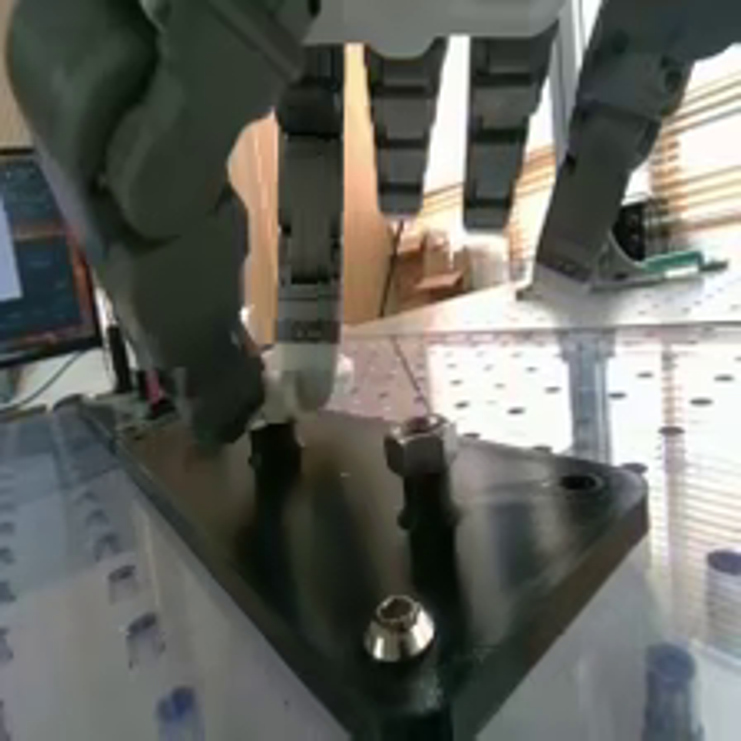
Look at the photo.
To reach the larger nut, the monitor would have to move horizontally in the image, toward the right.
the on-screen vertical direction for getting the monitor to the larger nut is down
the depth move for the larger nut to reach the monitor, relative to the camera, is farther
